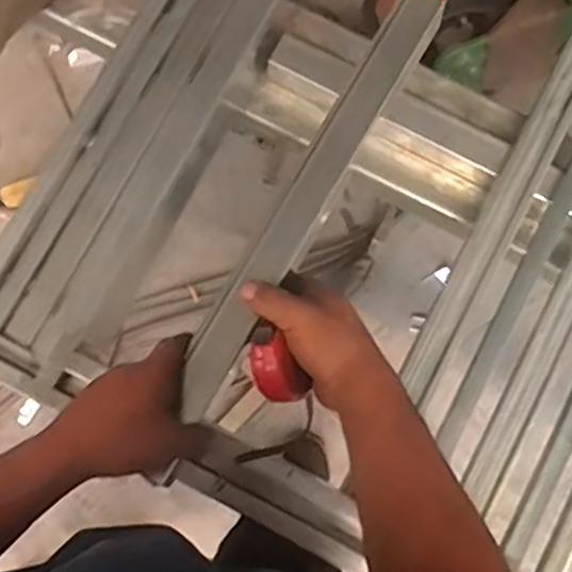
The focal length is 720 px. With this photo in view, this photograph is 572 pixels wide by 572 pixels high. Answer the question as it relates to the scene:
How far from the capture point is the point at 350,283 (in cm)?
148.5

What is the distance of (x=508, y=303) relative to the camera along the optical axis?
732 millimetres

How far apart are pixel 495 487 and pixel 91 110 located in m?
0.55

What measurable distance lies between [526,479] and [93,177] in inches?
20.69

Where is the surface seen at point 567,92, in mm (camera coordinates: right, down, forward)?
(299, -205, 782)

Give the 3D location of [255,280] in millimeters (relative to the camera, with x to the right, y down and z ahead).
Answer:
(-25, -4, 582)

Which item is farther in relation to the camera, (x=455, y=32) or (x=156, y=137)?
(x=455, y=32)

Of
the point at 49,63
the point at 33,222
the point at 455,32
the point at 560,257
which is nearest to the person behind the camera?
the point at 33,222

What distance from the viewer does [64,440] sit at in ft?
1.61

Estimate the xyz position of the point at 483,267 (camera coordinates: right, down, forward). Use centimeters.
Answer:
(19.9, -1.8, 73.5)

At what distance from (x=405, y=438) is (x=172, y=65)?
1.586 feet

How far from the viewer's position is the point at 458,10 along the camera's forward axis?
1.27m

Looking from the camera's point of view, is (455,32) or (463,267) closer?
(463,267)

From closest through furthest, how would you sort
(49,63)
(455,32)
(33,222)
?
(33,222) < (455,32) < (49,63)

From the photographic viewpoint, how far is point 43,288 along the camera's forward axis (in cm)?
72.2

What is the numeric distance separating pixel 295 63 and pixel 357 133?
0.24 meters

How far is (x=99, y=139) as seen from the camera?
74.5 centimetres

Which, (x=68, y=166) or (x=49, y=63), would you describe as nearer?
(x=68, y=166)

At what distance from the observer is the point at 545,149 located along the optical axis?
771 mm

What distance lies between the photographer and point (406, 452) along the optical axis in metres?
0.47

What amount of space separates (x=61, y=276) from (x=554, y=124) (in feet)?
1.76

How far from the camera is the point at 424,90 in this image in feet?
2.75

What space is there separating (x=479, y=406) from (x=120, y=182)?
1.393 ft
